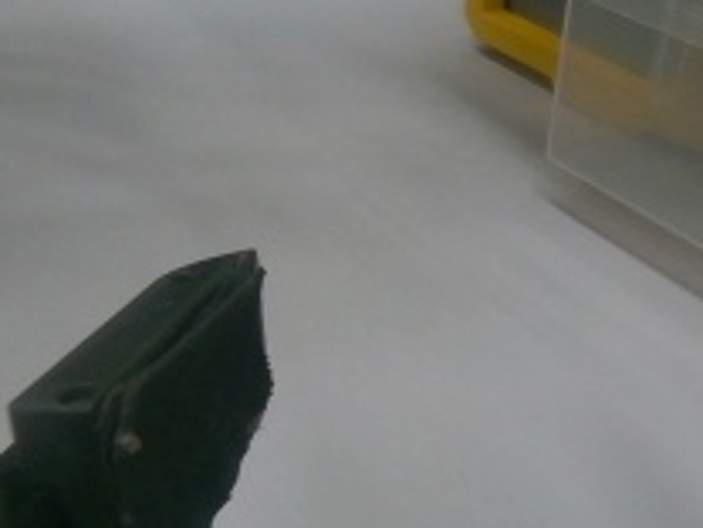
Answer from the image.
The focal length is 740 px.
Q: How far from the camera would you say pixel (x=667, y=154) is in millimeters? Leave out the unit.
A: 223
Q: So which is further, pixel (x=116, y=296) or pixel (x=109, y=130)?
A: pixel (x=109, y=130)
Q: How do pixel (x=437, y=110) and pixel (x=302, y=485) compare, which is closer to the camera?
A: pixel (x=302, y=485)
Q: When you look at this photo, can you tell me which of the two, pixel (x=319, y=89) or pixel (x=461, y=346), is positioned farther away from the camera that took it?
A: pixel (x=319, y=89)
